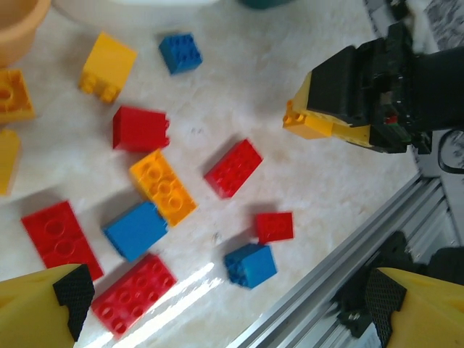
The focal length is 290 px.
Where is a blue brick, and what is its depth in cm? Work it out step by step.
Pixel: (141, 228)
Endpoints: (114, 247), (160, 215)
Apparent size = √((160 - 114)² + (247 - 215)²) = 56 px
Actual size ≈ 4.2 cm
Depth = focal length · actual size / apparent size = 290 · 4.2 / 56 = 21.8 cm
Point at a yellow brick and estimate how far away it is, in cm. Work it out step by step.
Pixel: (154, 174)
Endpoints: (142, 158), (183, 219)
Apparent size = √((183 - 142)² + (219 - 158)²) = 73 px
Actual size ≈ 6.4 cm
Depth = focal length · actual size / apparent size = 290 · 6.4 / 73 = 25.4 cm
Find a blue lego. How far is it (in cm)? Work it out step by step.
Pixel: (250, 264)
Endpoints: (229, 276), (272, 255)
Apparent size = √((272 - 229)² + (276 - 255)²) = 48 px
Actual size ≈ 4.9 cm
Depth = focal length · actual size / apparent size = 290 · 4.9 / 48 = 29.6 cm
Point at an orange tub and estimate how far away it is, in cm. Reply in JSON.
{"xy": [17, 35], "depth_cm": 16.7}
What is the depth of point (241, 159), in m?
0.30
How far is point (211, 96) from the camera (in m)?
0.31
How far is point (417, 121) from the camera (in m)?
0.20
